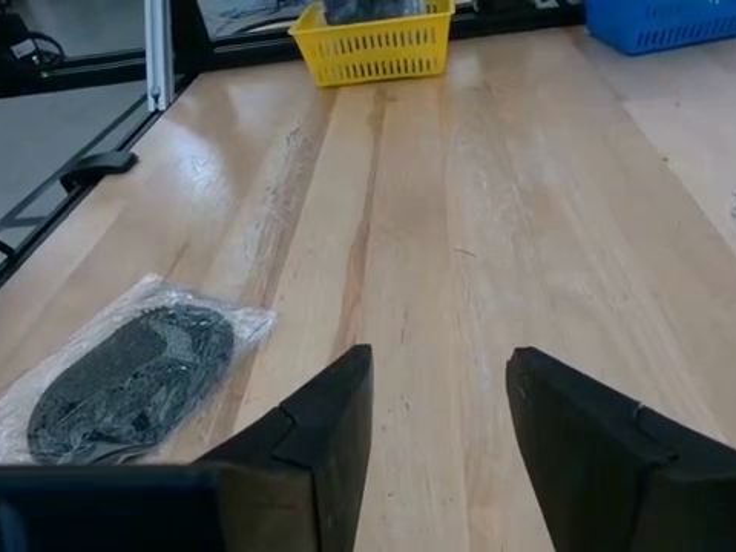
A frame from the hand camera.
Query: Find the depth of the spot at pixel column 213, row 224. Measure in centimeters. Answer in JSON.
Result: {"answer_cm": 33.8}
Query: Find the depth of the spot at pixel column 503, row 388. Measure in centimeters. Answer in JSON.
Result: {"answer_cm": 20.5}
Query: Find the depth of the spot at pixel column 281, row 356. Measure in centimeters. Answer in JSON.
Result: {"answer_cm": 23.9}
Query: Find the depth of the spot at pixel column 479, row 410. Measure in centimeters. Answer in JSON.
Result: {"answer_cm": 19.9}
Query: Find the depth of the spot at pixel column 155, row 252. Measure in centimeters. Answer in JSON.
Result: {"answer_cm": 32.4}
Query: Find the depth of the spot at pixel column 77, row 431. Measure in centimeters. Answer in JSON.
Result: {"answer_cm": 21.8}
